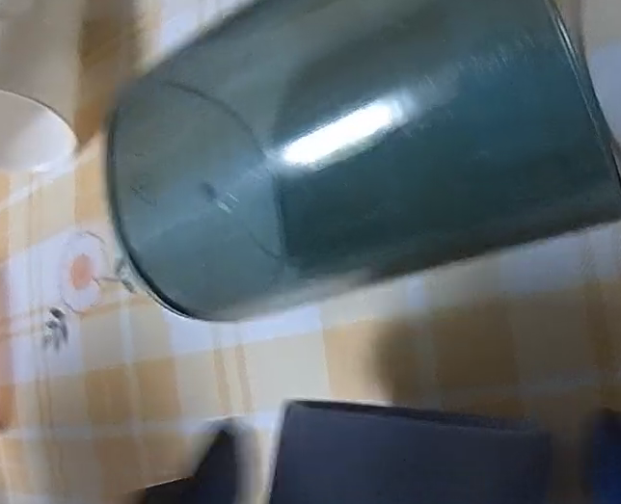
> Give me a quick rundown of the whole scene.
A tinted, see-through teal cup is tilted across the upper part of the view, over a checked cloth in yellow, orange and white with a flower print. A rounded white object is partly visible at the left edge. Dark, blurry shapes, likely the gripper, run along the bottom.
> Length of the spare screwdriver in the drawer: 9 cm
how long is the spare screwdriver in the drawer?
9 cm
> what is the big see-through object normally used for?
holding drinks
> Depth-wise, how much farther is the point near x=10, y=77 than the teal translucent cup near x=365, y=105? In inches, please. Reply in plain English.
How much farther the point near x=10, y=77 is than the teal translucent cup near x=365, y=105 from the camera: 3.8 inches.
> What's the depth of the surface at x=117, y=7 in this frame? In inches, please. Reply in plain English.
The surface at x=117, y=7 lies at roughly 9.0 inches from the camera.
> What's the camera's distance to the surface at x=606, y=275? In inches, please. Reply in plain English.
The estimated depth of the surface at x=606, y=275 from the camera is 4.7 inches.
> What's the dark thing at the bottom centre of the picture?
probably part of the gripper
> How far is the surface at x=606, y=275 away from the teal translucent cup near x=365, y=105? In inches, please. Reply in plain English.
As the crow flies, the surface at x=606, y=275 to the teal translucent cup near x=365, y=105 is 2.8 inches.
